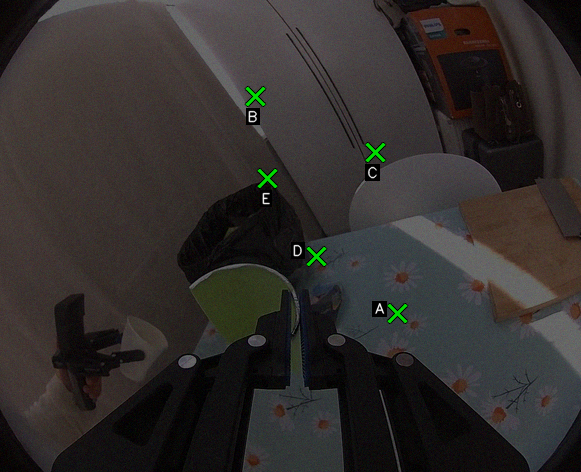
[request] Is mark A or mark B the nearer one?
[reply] mark A
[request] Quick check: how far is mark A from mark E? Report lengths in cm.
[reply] 110.0 centimetres
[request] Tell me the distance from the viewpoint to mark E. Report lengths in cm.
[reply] 124.4 centimetres
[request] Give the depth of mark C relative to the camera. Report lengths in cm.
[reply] 118.0 centimetres
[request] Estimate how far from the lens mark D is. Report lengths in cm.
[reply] 49.1 centimetres
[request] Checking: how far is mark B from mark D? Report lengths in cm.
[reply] 113.9 centimetres
